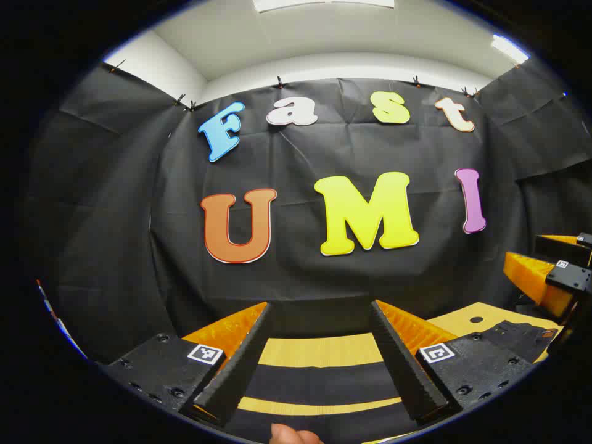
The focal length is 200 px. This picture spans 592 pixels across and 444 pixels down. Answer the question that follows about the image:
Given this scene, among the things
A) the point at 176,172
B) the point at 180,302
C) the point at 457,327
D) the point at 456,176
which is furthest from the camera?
the point at 176,172

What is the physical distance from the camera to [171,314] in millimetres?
653

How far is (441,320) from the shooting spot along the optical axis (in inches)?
18.54

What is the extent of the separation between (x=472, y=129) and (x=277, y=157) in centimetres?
95.7

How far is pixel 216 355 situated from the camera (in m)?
0.063

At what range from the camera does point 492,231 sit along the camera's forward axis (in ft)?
1.675

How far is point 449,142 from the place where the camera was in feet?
1.927

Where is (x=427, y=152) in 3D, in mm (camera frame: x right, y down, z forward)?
(512, -323, 611)

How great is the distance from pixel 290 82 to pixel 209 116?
19.18 inches

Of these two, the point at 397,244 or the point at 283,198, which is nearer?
the point at 397,244

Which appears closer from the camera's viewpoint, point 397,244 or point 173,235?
point 397,244

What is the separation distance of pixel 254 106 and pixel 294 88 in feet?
0.779

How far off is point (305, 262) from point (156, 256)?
2.150 ft

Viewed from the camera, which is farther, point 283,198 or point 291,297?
point 283,198

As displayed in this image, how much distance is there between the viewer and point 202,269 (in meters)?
0.682

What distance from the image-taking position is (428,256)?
21.64 inches

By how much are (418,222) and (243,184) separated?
2.180 feet

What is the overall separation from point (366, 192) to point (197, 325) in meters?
0.916

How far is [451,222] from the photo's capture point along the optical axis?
1.790 ft

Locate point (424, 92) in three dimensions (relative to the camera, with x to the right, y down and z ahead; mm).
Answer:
(634, -790, 650)

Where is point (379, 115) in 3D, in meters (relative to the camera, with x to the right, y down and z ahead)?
(0.345, -0.539, 0.688)

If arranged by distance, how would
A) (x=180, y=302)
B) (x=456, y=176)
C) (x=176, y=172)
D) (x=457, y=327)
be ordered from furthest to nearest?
(x=176, y=172), (x=180, y=302), (x=456, y=176), (x=457, y=327)

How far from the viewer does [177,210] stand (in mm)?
743
